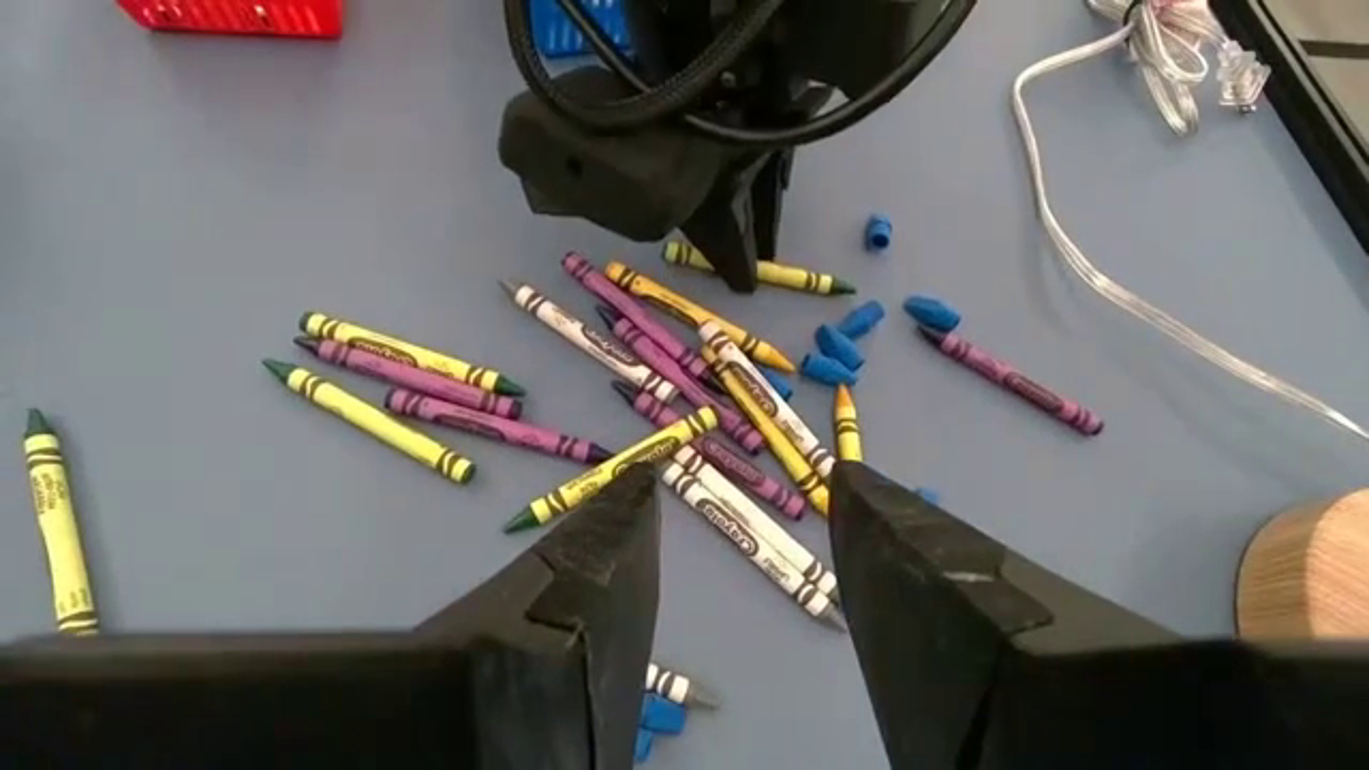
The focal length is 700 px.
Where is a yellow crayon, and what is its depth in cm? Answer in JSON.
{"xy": [306, 383], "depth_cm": 26.1}
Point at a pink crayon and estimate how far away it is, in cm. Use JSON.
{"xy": [952, 345], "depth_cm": 31.4}
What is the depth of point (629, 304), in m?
0.297
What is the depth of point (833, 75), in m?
0.225
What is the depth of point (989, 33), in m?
0.433
